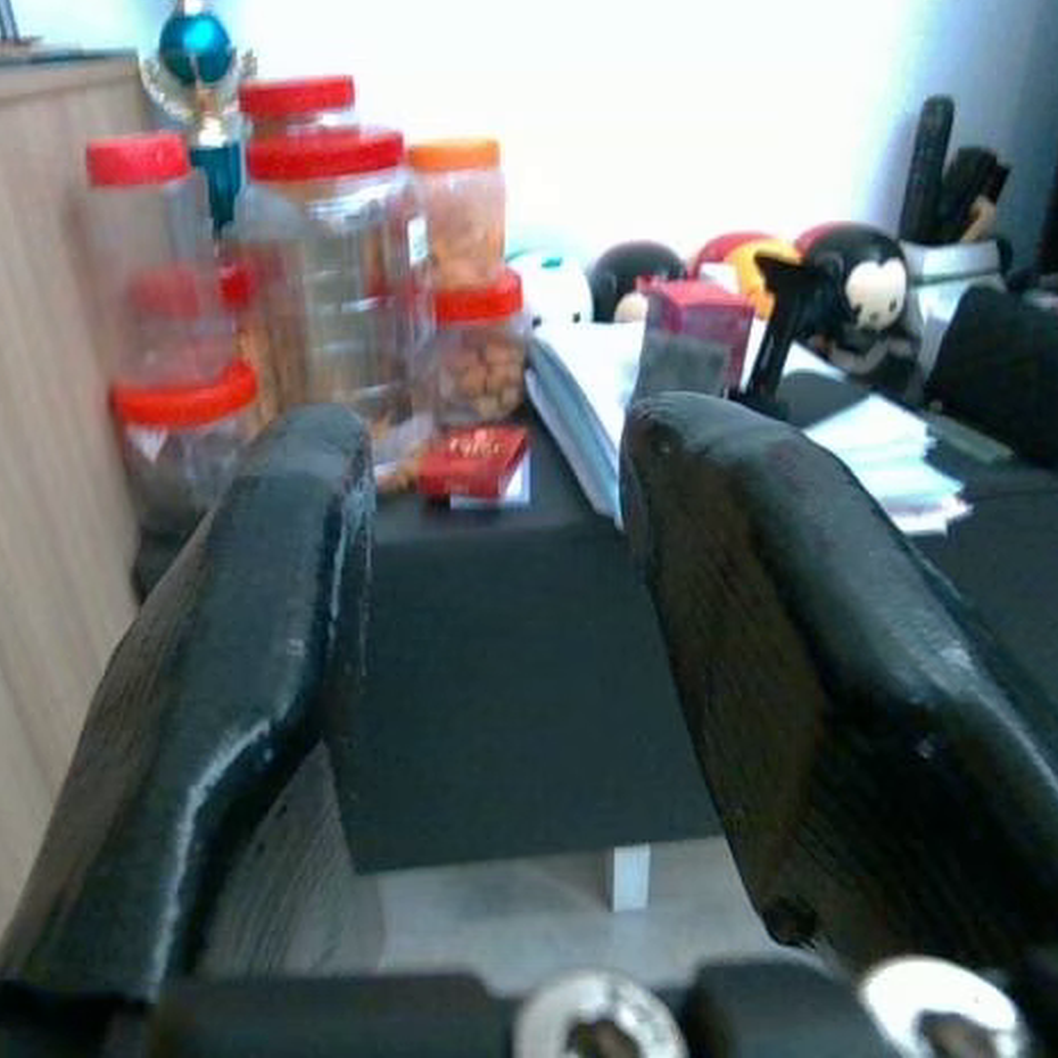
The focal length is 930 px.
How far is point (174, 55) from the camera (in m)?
0.833
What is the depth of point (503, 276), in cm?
79.9
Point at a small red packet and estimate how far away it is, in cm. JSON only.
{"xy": [472, 460], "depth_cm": 70.0}
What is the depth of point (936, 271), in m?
0.894
